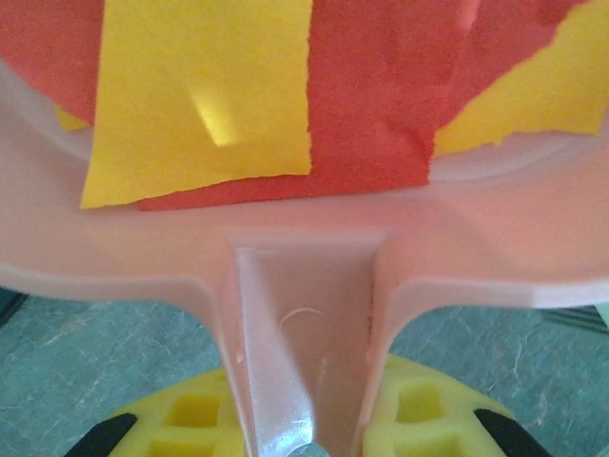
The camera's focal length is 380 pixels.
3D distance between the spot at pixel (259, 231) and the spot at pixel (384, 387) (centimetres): 3.8
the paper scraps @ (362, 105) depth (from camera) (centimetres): 6.5
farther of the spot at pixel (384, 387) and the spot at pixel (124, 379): spot at pixel (124, 379)
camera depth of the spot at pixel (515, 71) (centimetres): 6.4
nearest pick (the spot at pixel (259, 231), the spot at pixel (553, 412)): spot at pixel (259, 231)
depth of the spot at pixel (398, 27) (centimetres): 6.0
